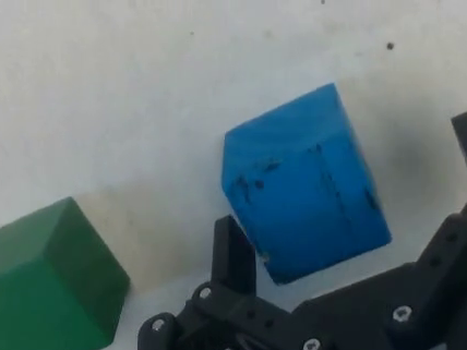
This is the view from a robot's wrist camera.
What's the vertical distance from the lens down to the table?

266 mm

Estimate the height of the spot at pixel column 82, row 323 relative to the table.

51 mm

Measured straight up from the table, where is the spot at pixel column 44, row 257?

49 mm

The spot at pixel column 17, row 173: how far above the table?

0 mm

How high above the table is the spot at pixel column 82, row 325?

50 mm

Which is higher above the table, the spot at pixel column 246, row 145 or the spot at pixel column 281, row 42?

the spot at pixel column 246, row 145

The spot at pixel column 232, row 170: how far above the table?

43 mm

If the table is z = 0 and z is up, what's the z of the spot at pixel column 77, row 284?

44 mm

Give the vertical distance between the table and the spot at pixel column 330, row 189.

51 mm

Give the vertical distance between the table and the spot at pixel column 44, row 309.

51 mm

